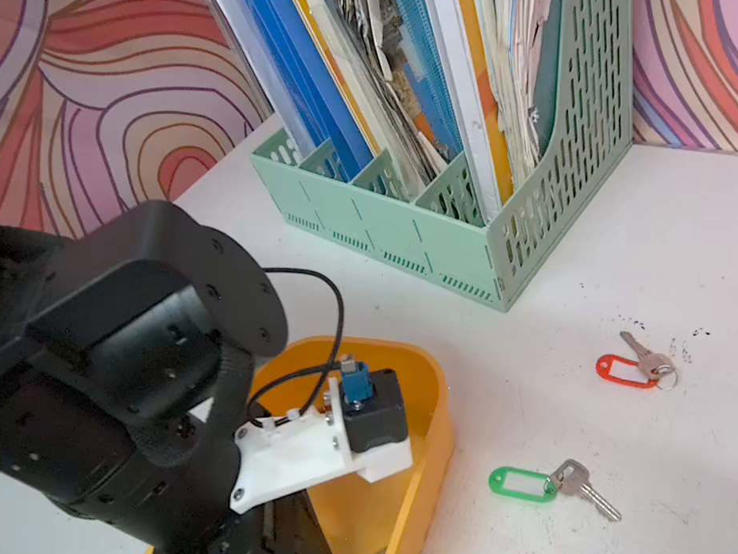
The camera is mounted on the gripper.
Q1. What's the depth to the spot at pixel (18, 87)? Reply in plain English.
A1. The spot at pixel (18, 87) sits about 0.738 m away.

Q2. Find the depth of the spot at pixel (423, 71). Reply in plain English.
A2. The spot at pixel (423, 71) sits about 0.493 m away.

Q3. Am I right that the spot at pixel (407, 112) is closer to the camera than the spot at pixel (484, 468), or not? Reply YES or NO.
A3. NO.

